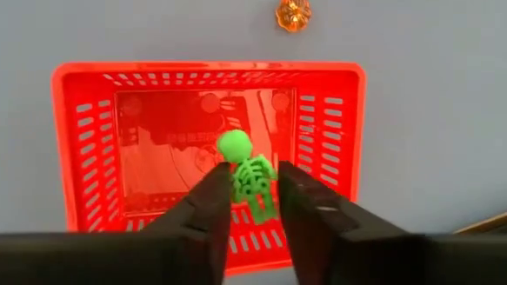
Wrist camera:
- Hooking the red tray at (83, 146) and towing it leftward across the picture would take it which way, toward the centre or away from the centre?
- Away from the centre.
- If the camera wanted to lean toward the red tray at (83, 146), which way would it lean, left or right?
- Left.
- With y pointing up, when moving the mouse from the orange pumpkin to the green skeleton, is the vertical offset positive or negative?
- Negative.
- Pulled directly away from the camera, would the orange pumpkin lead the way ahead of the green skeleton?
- Yes.
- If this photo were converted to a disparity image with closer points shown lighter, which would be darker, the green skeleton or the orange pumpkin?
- The orange pumpkin.
